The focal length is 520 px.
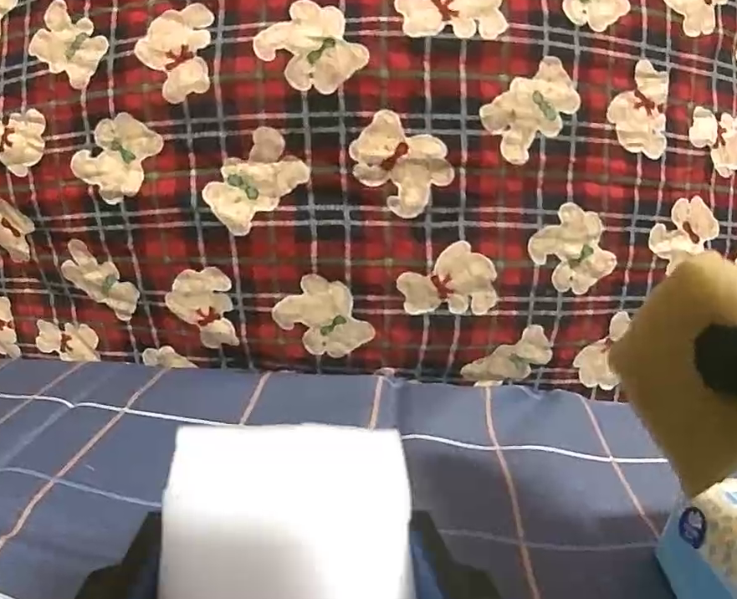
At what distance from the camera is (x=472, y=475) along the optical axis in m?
0.294

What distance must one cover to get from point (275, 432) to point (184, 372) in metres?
0.314

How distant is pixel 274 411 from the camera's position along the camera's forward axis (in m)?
0.352

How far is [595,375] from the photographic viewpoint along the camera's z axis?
42.2 centimetres

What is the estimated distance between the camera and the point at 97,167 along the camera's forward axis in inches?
13.66

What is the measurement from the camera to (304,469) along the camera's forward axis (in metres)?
0.109

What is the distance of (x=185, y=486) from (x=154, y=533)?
13 mm

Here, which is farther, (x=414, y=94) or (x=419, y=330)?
(x=419, y=330)

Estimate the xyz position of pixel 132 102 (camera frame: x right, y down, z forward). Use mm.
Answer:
(-166, -154, 333)

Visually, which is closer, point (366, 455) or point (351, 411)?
point (366, 455)

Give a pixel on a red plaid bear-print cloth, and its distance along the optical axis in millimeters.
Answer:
(303, 72), 327 millimeters

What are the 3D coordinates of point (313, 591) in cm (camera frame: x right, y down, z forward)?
(-1.0, 5.7, 8.8)

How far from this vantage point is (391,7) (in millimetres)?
317

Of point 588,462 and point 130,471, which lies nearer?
point 130,471

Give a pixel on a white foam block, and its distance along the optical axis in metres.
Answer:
(285, 541), 0.094 metres

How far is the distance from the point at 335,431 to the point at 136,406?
0.914ft

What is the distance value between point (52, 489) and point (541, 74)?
419 millimetres

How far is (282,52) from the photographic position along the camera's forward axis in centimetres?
32.3

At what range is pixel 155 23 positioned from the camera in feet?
1.040
